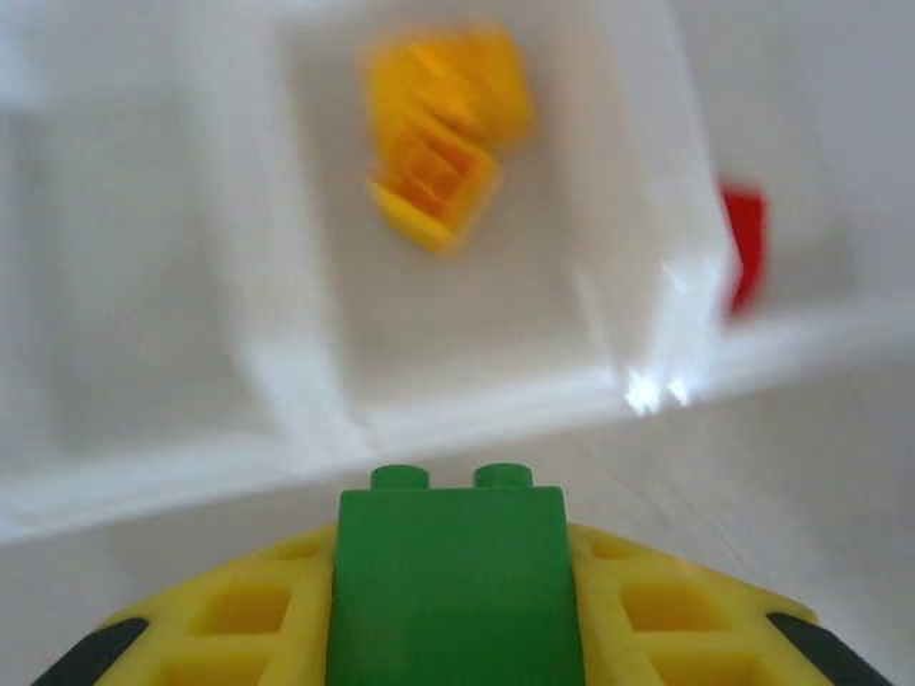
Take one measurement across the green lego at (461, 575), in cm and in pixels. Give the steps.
Real size ≈ 3.1 cm
Opposite edges: (335, 575), (572, 575)
Size in pixels = 572 - 335 = 237 px
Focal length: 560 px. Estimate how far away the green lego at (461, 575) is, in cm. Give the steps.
Distance = focal length · real size / size in pixels = 560 · 3.1 / 237 = 7.3 cm
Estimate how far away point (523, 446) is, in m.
0.232
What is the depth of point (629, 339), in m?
0.190
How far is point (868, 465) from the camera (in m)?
0.236
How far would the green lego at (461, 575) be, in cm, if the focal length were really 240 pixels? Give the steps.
Distance = focal length · real size / size in pixels = 240 · 3.1 / 237 = 3.1 cm
